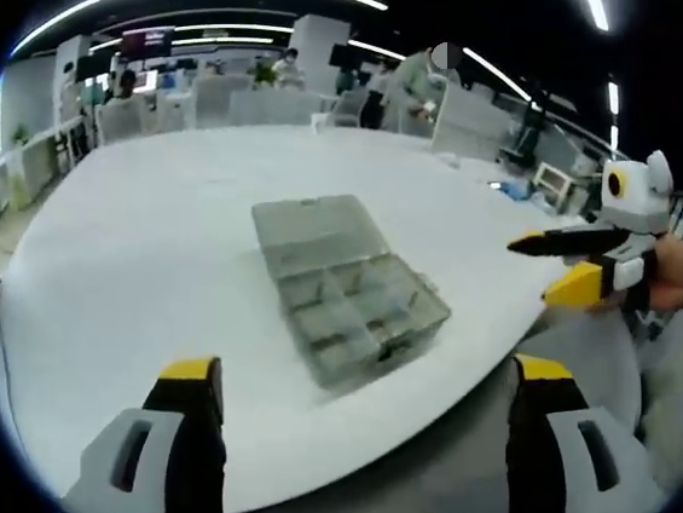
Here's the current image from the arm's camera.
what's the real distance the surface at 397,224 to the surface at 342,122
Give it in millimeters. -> roughly 2735 millimeters
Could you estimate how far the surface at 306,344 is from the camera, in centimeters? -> roughly 26.5 centimeters
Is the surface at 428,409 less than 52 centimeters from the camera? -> yep
